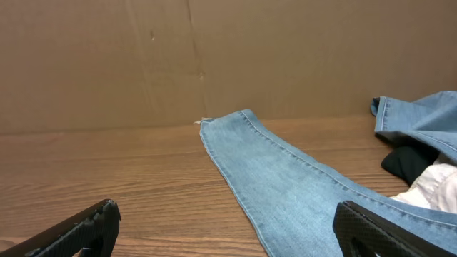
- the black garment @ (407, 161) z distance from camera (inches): 14.6
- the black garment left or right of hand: right
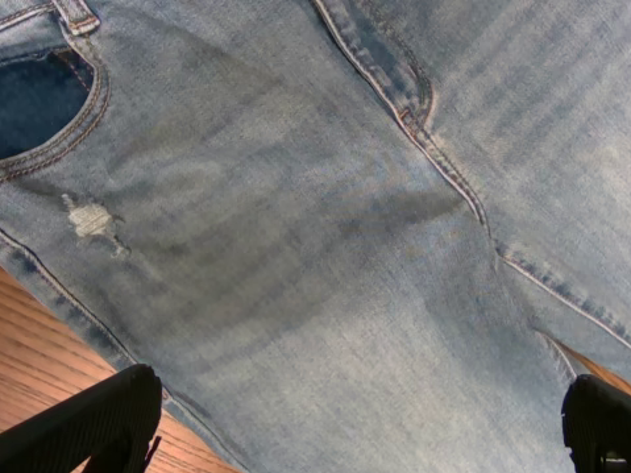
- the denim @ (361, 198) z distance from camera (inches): 9.9
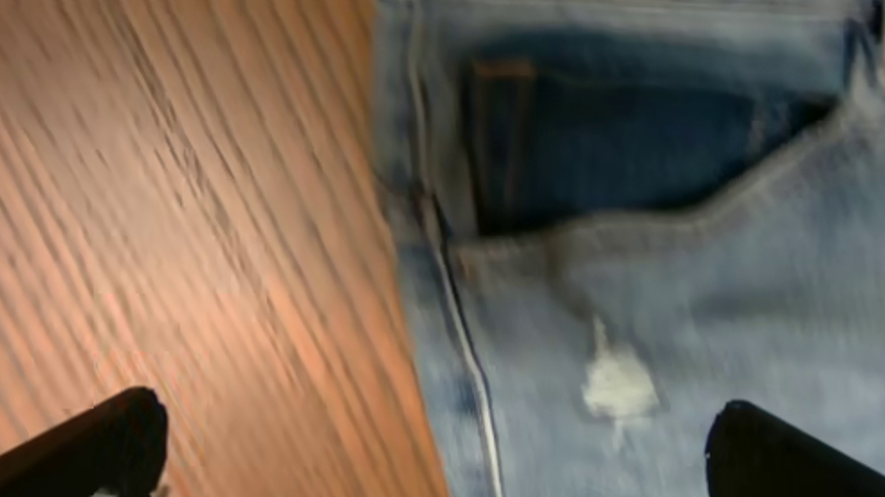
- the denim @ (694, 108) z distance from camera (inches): 5.5
